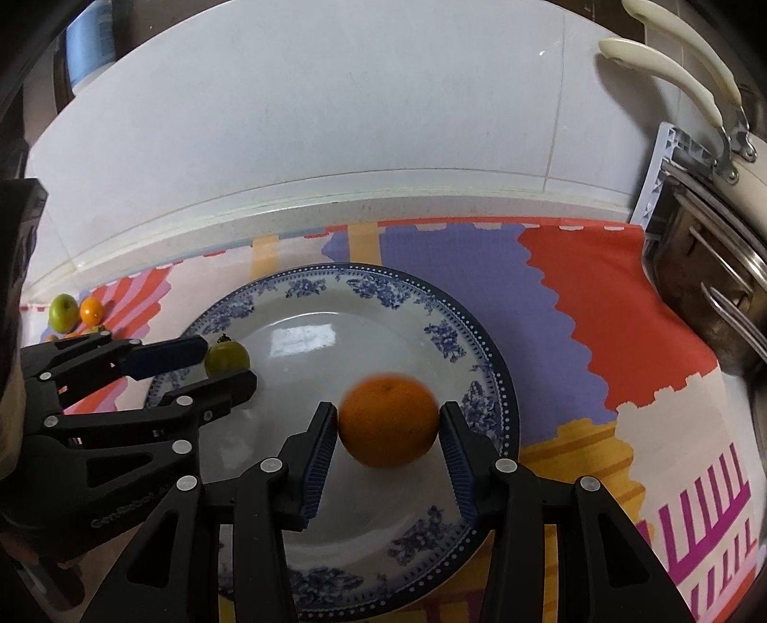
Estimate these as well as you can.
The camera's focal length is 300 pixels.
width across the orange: 37mm.
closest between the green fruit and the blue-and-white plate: The green fruit.
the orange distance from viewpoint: 98mm.
